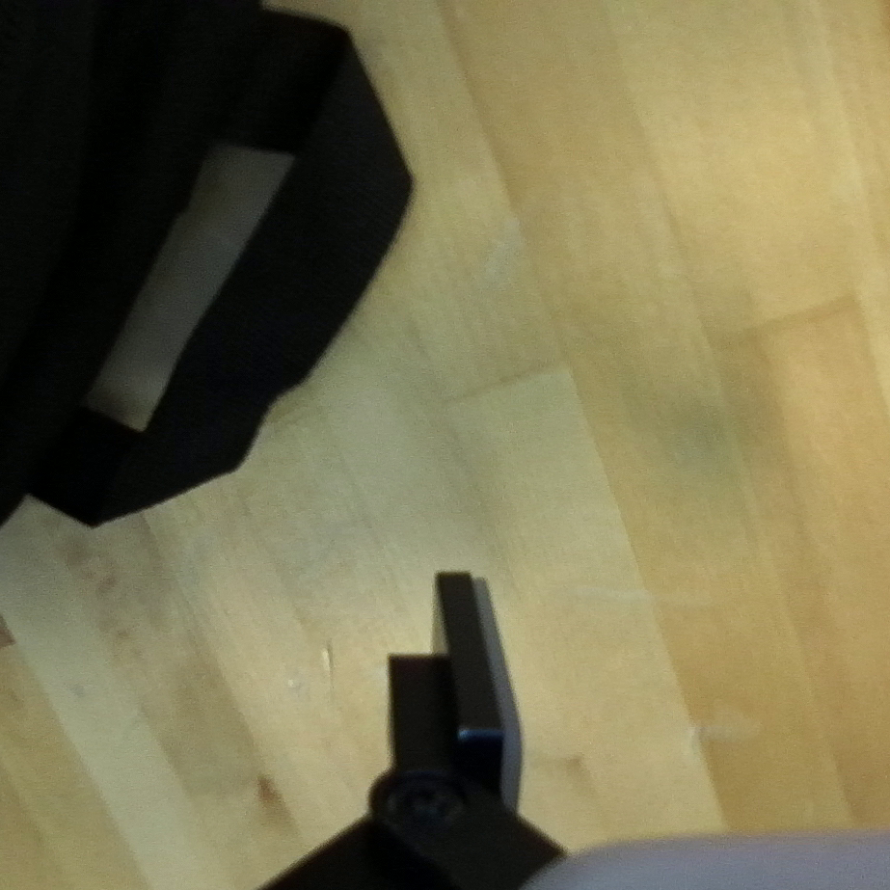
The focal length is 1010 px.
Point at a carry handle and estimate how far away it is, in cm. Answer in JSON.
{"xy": [307, 114], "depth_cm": 20.4}
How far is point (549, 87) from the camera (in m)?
0.20
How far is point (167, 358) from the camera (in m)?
0.24
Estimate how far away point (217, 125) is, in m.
0.20
